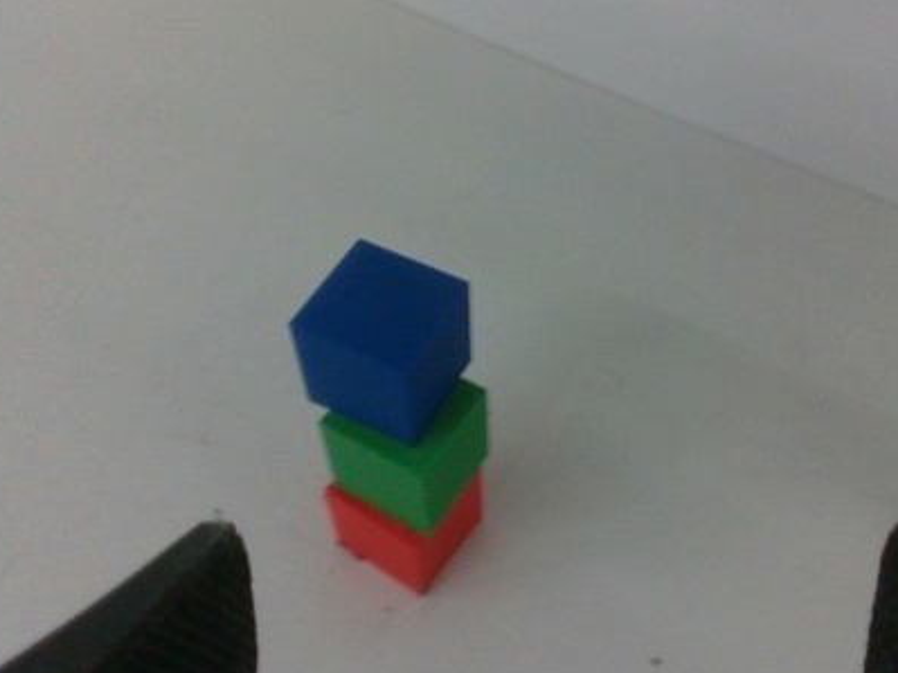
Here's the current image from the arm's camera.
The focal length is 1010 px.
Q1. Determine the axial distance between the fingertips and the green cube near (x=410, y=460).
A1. 0.25 m.

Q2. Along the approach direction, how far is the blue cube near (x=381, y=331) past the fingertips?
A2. 0.25 m.

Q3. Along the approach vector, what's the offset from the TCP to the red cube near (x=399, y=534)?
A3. 0.27 m.

